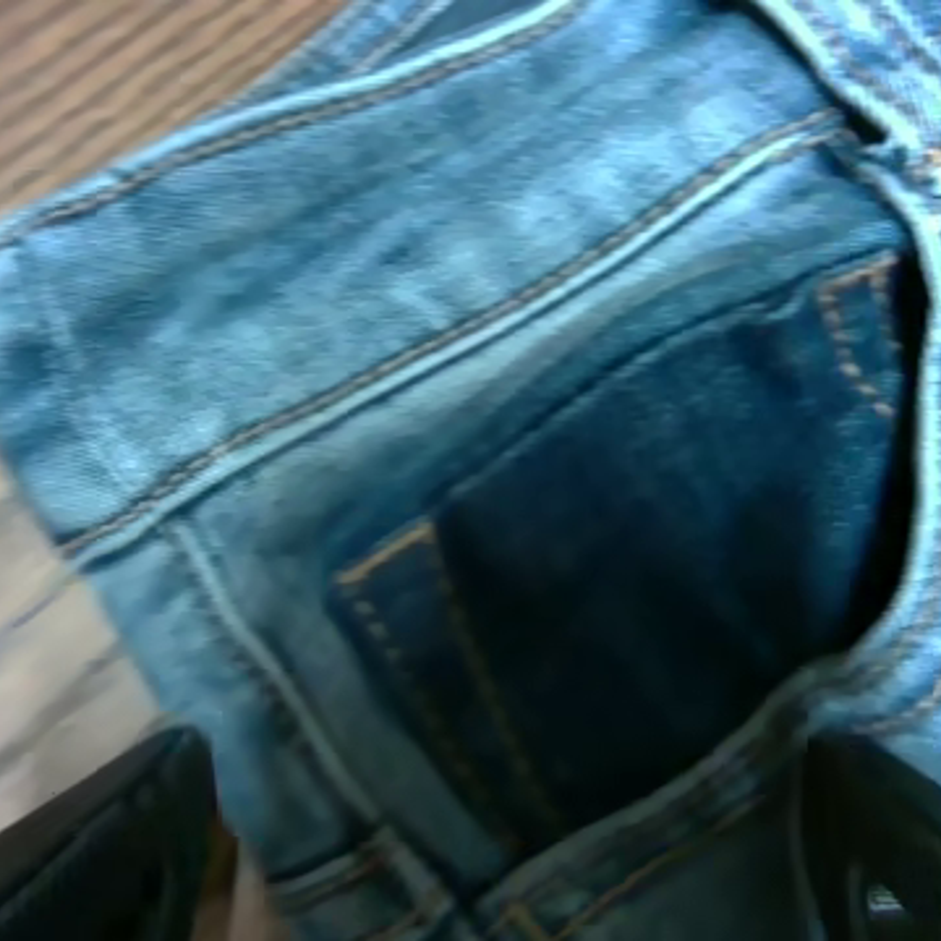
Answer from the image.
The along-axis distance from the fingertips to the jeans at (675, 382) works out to 26 millimetres.
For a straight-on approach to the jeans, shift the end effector 20 millimetres right and 38 millimetres up.
